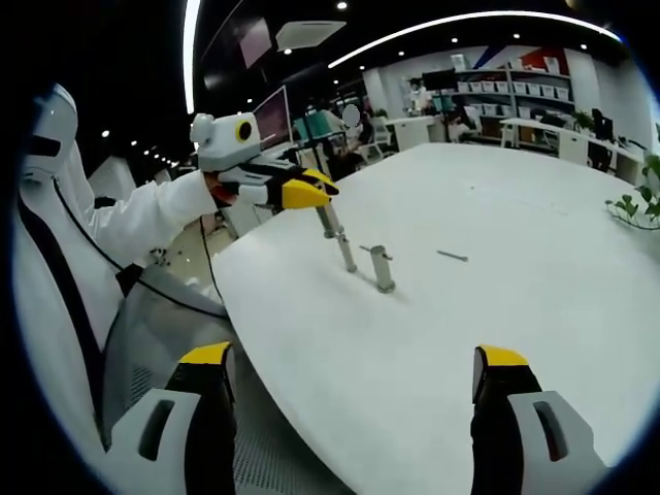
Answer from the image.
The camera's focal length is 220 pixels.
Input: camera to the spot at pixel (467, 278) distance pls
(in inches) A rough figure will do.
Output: 10 in.
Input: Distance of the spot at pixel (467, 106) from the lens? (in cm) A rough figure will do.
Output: 326 cm.
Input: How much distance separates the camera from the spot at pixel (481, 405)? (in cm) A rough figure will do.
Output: 8 cm.
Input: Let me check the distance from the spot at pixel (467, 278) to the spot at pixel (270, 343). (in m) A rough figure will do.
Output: 0.28 m.
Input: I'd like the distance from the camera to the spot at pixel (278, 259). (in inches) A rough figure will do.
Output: 17 in.
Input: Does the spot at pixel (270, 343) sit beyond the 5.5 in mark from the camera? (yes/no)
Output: Yes.
